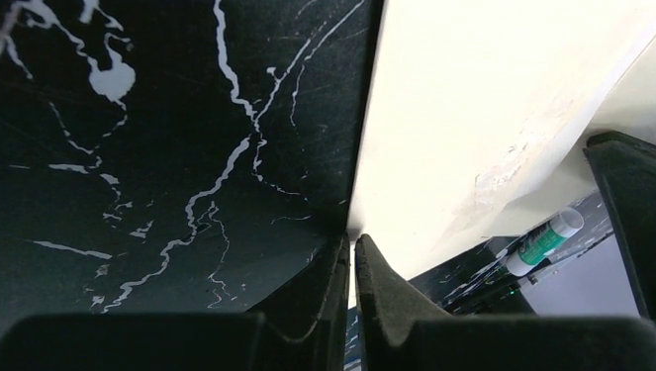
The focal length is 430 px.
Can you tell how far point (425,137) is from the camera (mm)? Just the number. 118
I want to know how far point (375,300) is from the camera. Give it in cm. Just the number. 8.4
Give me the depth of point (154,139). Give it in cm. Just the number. 7.6
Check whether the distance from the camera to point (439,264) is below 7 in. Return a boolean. False
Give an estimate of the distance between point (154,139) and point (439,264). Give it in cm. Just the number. 19.9
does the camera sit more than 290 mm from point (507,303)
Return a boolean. True
